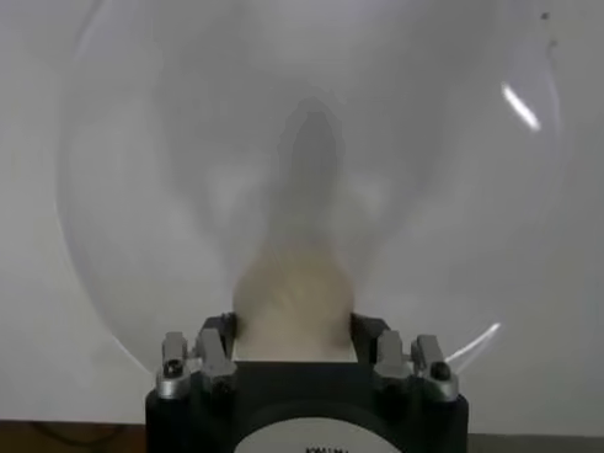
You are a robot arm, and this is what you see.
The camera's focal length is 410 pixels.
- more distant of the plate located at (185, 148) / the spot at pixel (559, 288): spot at pixel (559, 288)
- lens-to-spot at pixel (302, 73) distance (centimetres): 24.9
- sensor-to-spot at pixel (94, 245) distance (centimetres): 24.2
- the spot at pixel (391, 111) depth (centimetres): 26.2
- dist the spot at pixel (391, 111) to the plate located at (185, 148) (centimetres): 13.1
